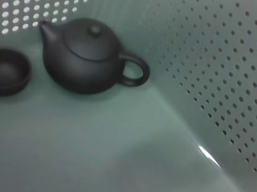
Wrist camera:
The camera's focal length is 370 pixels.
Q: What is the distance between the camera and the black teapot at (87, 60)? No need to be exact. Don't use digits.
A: thirteen inches
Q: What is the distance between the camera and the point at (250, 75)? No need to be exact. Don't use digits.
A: twelve inches
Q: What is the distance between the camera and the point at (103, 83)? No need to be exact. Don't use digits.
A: thirteen inches
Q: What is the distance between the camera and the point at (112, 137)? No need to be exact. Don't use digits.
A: thirteen inches
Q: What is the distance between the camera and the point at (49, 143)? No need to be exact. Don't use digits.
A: thirteen inches
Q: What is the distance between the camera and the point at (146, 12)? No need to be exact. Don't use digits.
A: fourteen inches
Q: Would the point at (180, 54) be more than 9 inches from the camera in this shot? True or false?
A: true
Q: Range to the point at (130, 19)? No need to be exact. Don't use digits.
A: fourteen inches
